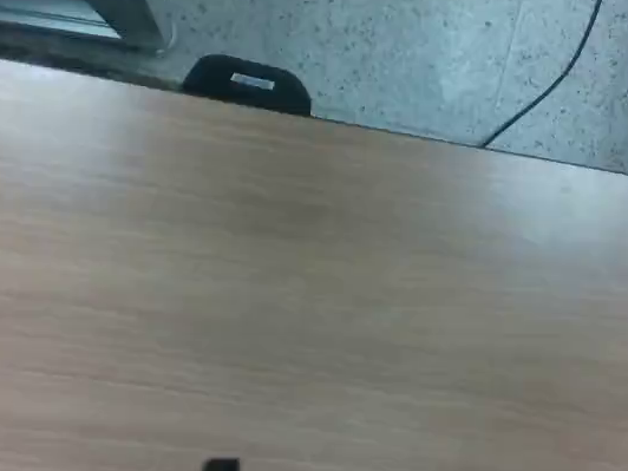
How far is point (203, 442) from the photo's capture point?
466mm

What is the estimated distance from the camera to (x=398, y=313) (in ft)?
1.553

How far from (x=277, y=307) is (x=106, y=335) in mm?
108

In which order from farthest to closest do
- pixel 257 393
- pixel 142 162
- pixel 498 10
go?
1. pixel 498 10
2. pixel 257 393
3. pixel 142 162

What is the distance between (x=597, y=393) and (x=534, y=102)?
0.848 meters

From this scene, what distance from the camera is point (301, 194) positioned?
0.452 m

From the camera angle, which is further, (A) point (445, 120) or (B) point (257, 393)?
(A) point (445, 120)

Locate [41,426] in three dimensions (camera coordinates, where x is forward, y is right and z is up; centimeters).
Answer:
(44.8, -16.9, -11.9)

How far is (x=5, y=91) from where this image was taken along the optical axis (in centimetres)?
41.7

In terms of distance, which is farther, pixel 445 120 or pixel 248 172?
pixel 445 120

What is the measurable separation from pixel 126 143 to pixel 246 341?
0.144 m

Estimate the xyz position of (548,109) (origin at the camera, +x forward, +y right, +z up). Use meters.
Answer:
(1.266, 0.405, 0.219)

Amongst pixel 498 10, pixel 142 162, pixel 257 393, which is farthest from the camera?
pixel 498 10

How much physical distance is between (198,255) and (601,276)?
26.8 cm

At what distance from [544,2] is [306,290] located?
969 millimetres

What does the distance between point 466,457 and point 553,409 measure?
6.7 cm

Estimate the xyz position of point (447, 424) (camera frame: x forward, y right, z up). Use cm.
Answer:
(49.1, 9.0, -12.7)

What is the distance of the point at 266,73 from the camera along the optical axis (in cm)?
91.9

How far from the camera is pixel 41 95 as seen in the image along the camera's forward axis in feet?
1.380

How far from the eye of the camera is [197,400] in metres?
0.461

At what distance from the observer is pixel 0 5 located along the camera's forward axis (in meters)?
1.047

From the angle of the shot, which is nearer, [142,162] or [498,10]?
[142,162]

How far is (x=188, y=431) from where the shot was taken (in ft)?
1.520
